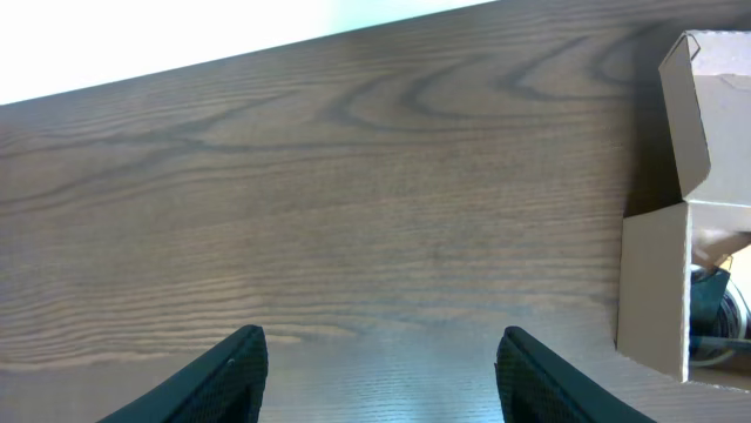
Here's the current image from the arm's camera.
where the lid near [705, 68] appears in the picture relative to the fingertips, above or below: Above
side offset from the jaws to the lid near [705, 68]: Right by 297 millimetres
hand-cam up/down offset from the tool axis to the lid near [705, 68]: Up by 38 millimetres
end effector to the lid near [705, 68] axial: 295 millimetres
